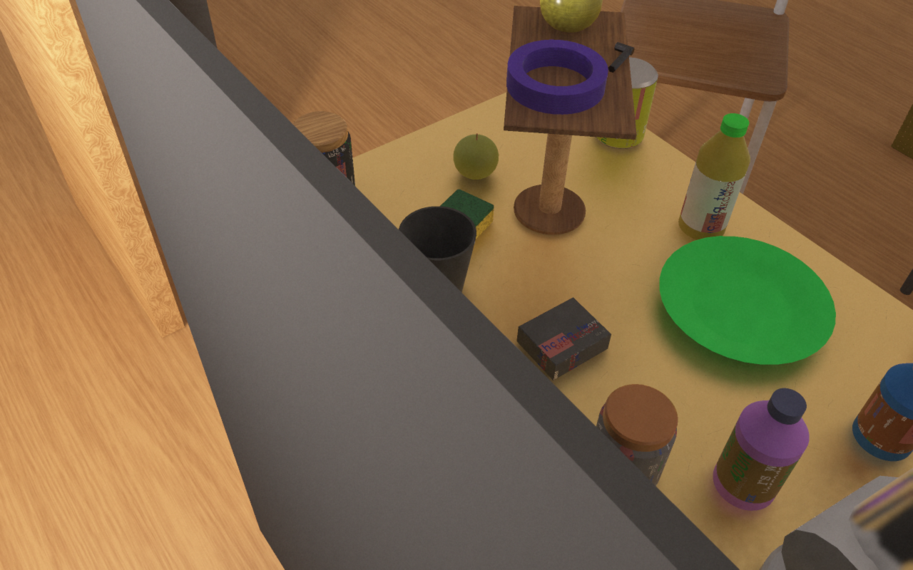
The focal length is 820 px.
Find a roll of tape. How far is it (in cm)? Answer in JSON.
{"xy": [553, 95], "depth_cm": 84.0}
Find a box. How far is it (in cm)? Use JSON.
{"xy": [563, 338], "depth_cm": 90.5}
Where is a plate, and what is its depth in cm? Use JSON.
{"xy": [747, 300], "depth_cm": 98.1}
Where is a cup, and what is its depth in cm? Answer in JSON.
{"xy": [443, 239], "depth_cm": 98.1}
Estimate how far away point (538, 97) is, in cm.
84.8
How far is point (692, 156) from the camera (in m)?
2.507
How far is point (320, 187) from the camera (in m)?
0.476
